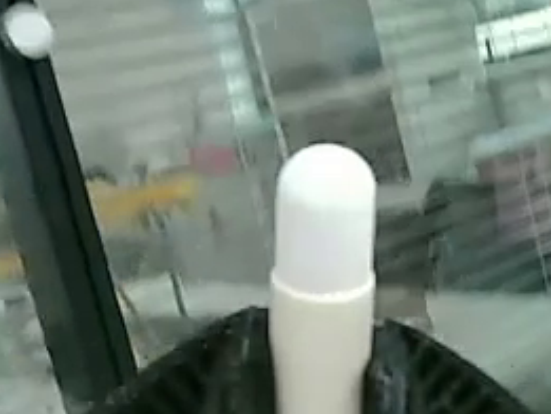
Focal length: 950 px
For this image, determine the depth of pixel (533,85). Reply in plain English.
108.0 centimetres, roughly.

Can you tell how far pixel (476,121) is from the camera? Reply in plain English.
Roughly 102.8 centimetres.

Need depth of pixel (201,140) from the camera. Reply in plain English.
That's 84.1 centimetres.

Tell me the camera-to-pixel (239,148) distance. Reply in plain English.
Estimated at 86.4 centimetres.

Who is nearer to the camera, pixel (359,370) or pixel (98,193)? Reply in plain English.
Pixel (359,370).

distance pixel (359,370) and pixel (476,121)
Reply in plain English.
It comes to 92.7 centimetres.

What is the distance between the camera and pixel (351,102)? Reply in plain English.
Around 93.6 centimetres.

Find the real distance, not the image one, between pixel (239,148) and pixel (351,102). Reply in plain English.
It's about 13.9 centimetres.

